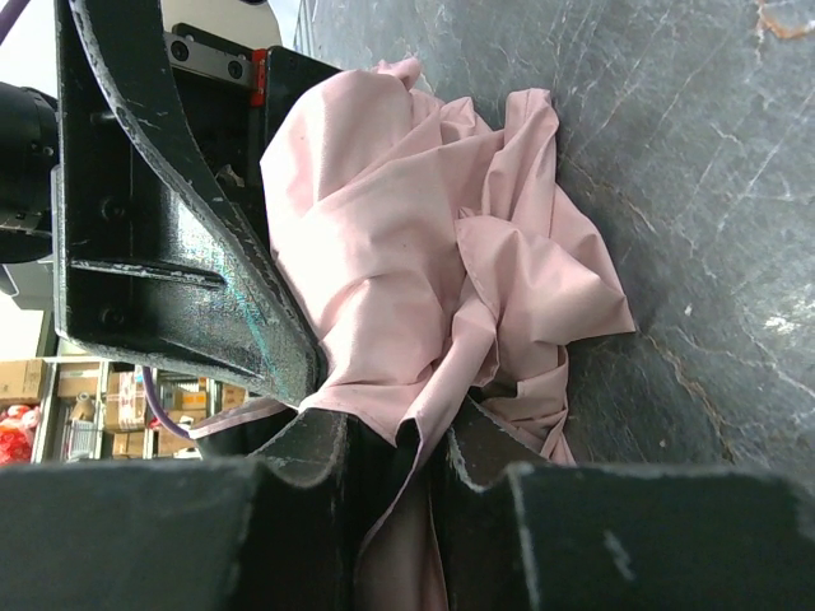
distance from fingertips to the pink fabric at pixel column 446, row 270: 39 mm
